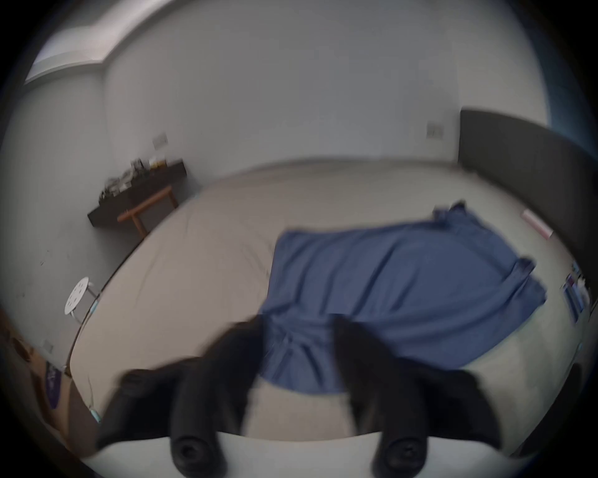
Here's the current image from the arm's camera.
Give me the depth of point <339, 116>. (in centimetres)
About 97 cm from the camera.

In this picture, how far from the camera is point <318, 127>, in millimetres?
Somewhere near 1023 mm.

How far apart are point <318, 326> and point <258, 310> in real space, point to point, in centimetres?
Roughly 11 cm in a straight line.

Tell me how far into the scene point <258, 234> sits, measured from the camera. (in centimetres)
About 50 cm.

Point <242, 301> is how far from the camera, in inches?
Somewhere near 12 in.

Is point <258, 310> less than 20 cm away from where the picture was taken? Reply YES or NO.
NO

